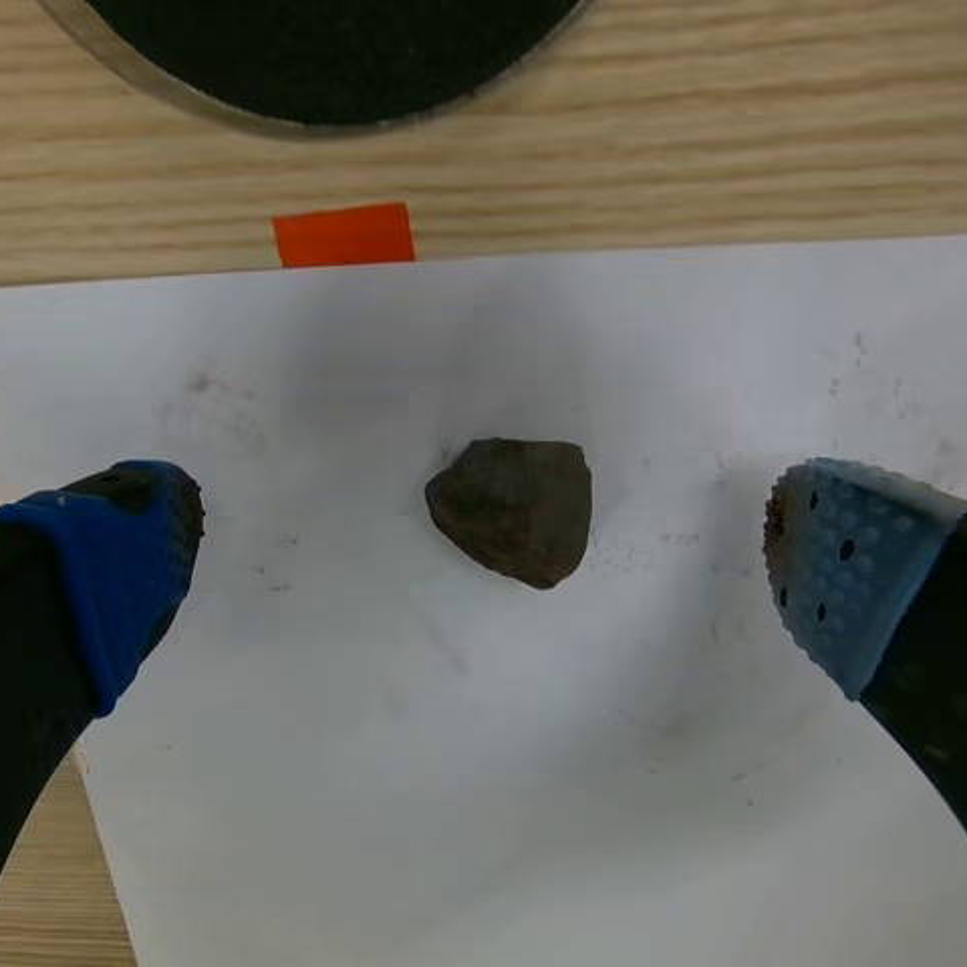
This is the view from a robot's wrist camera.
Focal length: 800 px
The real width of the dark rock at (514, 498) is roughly 2.5 cm.
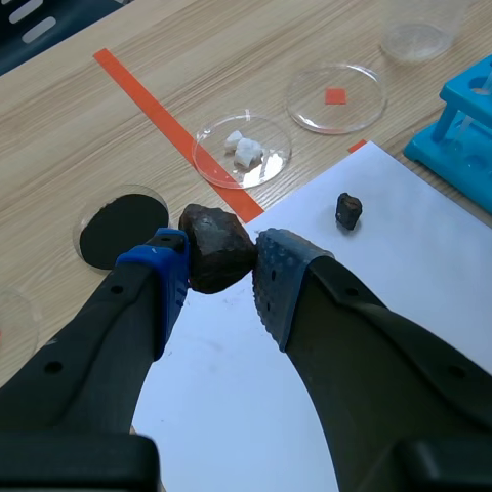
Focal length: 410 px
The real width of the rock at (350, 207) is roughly 1.8 cm.
